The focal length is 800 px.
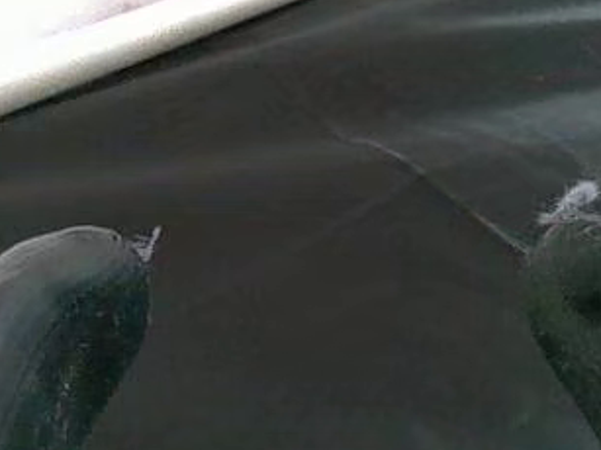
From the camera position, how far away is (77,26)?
23.09 inches

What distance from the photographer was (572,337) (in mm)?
91

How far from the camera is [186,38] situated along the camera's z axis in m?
0.531

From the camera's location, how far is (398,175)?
0.363 meters

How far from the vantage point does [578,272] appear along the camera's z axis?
0.288 feet

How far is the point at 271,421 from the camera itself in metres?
0.250

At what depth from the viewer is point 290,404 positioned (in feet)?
0.837

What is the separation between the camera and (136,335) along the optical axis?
0.306 ft

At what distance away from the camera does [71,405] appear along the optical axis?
0.075 meters
